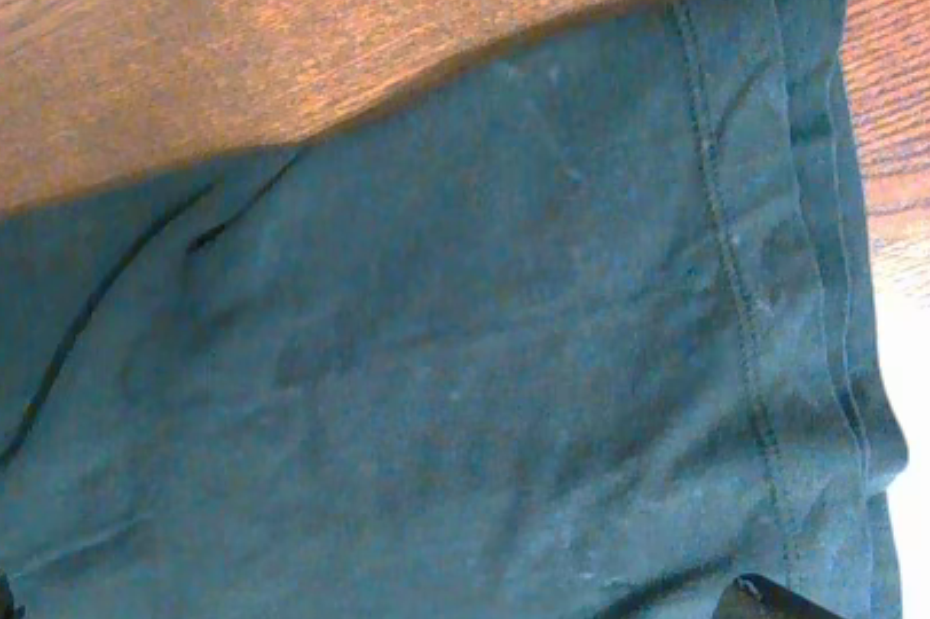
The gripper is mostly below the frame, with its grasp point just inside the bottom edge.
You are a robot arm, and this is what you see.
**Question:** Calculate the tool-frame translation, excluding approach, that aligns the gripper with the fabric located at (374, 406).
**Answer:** Right: 2mm, then down: 51mm.

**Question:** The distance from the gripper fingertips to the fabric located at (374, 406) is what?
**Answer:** 149mm.

